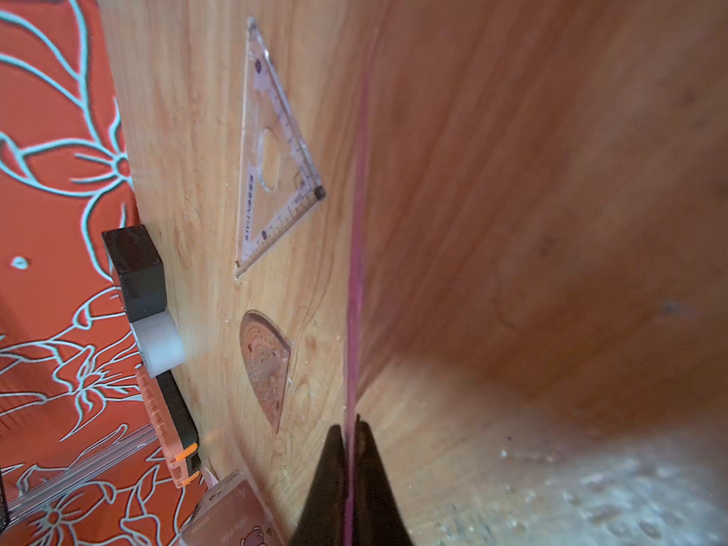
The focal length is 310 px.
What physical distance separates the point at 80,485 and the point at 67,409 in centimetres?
28.2

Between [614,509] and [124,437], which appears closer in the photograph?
[614,509]

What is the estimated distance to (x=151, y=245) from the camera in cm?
37.4

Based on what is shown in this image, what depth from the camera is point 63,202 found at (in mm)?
362

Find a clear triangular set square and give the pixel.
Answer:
[273,156]

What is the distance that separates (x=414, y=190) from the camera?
82 mm

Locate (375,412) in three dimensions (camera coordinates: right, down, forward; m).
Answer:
(0.004, 0.053, 0.126)

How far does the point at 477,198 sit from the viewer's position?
0.233 ft

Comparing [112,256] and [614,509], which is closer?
[614,509]

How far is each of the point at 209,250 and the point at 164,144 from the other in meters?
0.09

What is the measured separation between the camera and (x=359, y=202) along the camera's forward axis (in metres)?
0.10

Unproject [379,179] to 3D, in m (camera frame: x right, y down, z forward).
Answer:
(0.004, -0.026, 0.090)

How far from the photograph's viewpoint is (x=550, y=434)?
76 mm

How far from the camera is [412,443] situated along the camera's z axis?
115mm

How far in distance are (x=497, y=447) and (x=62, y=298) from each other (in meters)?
0.60

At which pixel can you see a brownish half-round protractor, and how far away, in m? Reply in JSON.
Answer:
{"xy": [266, 364], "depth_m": 0.200}

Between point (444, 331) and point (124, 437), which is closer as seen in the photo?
point (444, 331)

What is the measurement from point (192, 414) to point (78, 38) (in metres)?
0.56

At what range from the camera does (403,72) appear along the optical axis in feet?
0.24
